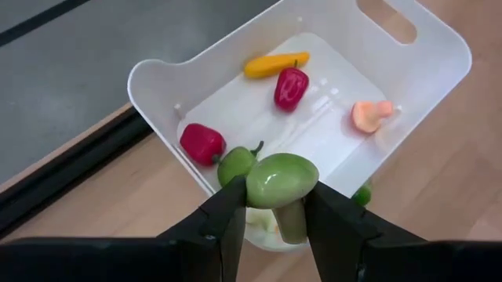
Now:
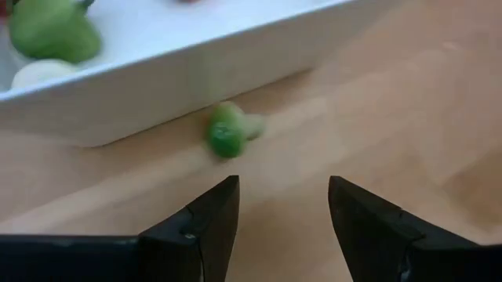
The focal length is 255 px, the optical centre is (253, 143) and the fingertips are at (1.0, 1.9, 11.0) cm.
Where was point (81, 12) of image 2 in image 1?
[254, 157]
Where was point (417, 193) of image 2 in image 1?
out of view
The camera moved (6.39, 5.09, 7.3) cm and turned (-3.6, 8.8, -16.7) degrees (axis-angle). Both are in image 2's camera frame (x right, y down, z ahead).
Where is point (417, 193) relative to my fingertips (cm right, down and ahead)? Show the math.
Same point in image 1: out of view, so can't triangulate
Depth by eye ≈ 18.3 cm
Right of the camera ≈ 12.0 cm
Down from the camera ≈ 3.6 cm
Offset = (right, down, depth) − fingertips = (12.0, 3.6, 18.3) − (1.0, 1.9, 11.0) = (11.0, 1.7, 7.3) cm
Between the fingers? no
